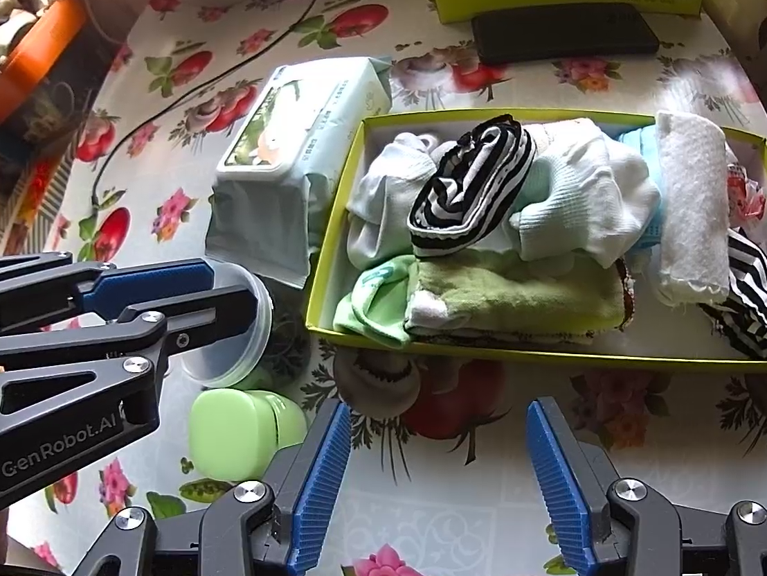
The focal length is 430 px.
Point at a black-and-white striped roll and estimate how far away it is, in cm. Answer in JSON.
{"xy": [471, 184], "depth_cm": 19.2}
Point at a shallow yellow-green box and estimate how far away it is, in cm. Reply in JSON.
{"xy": [334, 235], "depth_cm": 24.8}
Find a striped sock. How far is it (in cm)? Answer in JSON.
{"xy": [758, 298], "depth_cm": 17.0}
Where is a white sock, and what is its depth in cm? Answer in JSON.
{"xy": [590, 202], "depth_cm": 18.1}
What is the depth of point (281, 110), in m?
0.251
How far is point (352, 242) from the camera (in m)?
0.248
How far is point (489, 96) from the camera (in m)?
0.304
